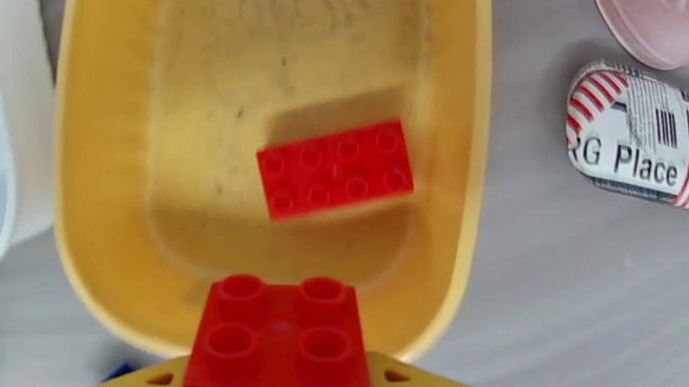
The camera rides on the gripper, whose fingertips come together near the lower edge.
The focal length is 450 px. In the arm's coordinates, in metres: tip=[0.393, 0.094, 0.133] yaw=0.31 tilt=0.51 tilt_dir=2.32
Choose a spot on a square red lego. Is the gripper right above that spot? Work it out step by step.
Square red lego: at (277, 352)
Where the gripper would land: (295, 376)
Gap right in the picture ≈ 0.001 m
Gap up in the picture ≈ 0.016 m
Picture right, in the arm's axes = (cos(yaw), sin(yaw)) = (cos(0.31), sin(0.31)) = (0.952, 0.305)
Picture up, in the arm's axes = (-sin(yaw), cos(yaw)) = (-0.305, 0.952)
Move = gap right × picture right + gap up × picture up = 0.001 × (0.952, 0.305) + 0.016 × (-0.305, 0.952) = (-0.004, 0.016) m
New position = tip + move = (0.393, 0.094) + (-0.004, 0.016) = (0.389, 0.110) m
Distance to move = √((-0.004)² + 0.016²) = 0.016 m
Lined up (within 0.02 m)? 0.016 < 0.02, so yes
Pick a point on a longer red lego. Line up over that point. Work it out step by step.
Longer red lego: at (335, 169)
Where the gripper would land: (295, 376)
Gap right in the picture ≈ -0.003 m
Gap up in the picture ≈ 0.042 m
Picture right, in the arm's axes = (cos(yaw), sin(yaw)) = (cos(0.31), sin(0.31)) = (0.952, 0.305)
Picture up, in the arm's axes = (-sin(yaw), cos(yaw)) = (-0.305, 0.952)
Move = gap right × picture right + gap up × picture up = -0.003 × (0.952, 0.305) + 0.042 × (-0.305, 0.952) = (-0.016, 0.039) m
New position = tip + move = (0.393, 0.094) + (-0.016, 0.039) = (0.377, 0.133) m
Distance to move = √((-0.016)² + 0.039²) = 0.042 m
Lined up before the move (within 0.02 m)? 0.042 ≥ 0.02, so no
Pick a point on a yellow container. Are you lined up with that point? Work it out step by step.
Yellow container: at (109, 148)
Where the gripper would land: (295, 376)
Gap right in the picture ≈ -0.104 m
Gap up in the picture ≈ 0.051 m
Picture right, in the arm's axes = (cos(yaw), sin(yaw)) = (cos(0.31), sin(0.31)) = (0.952, 0.305)
Picture up, in the arm's axes = (-sin(yaw), cos(yaw)) = (-0.305, 0.952)
Move = gap right × picture right + gap up × picture up = -0.104 × (0.952, 0.305) + 0.051 × (-0.305, 0.952) = (-0.115, 0.017) m
New position = tip + move = (0.393, 0.094) + (-0.115, 0.017) = (0.278, 0.111) m
Distance to move = √((-0.115)² + 0.017²) = 0.116 m
Lined up (within 0.02 m)? 0.116 ≥ 0.02, so no
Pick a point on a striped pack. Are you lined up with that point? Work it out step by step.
Striped pack: at (640, 137)
Where the gripper would land: (295, 376)
Gap right in the picture ≈ 0.136 m
Gap up in the picture ≈ 0.054 m
Picture right, in the arm's axes = (cos(yaw), sin(yaw)) = (cos(0.31), sin(0.31)) = (0.952, 0.305)
Picture up, in the arm's axes = (-sin(yaw), cos(yaw)) = (-0.305, 0.952)
Move = gap right × picture right + gap up × picture up = 0.136 × (0.952, 0.305) + 0.054 × (-0.305, 0.952) = (0.113, 0.093) m
New position = tip + move = (0.393, 0.094) + (0.113, 0.093) = (0.506, 0.187) m
Distance to move = √(0.113² + 0.093²) = 0.146 m
Lined up (within 0.02 m)? 0.146 ≥ 0.02, so no
